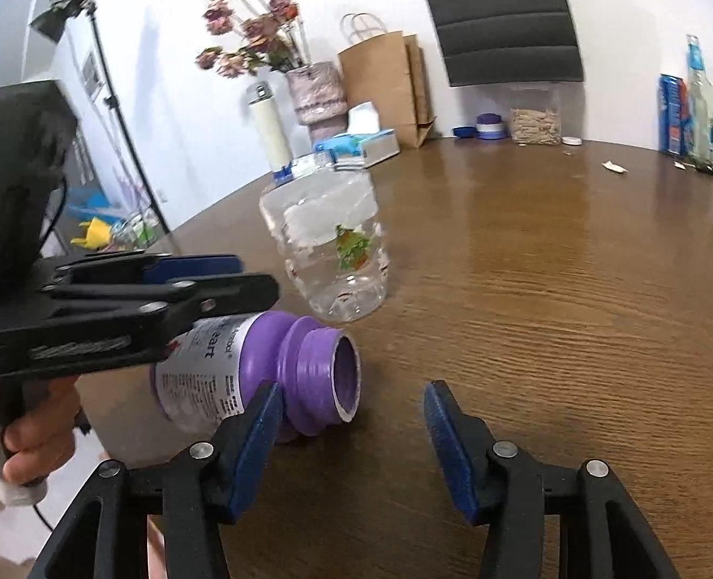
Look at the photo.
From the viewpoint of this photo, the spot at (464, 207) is 330 mm away.
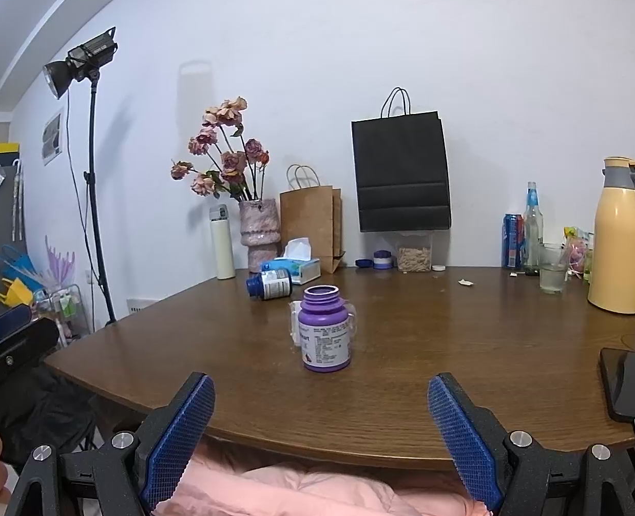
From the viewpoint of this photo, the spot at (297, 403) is 309 mm away.
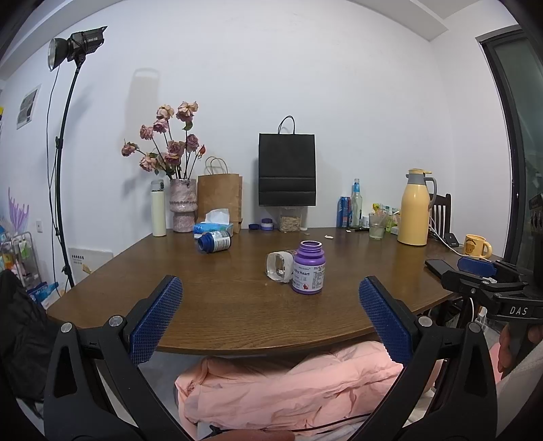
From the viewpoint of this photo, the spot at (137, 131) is 858 mm away.
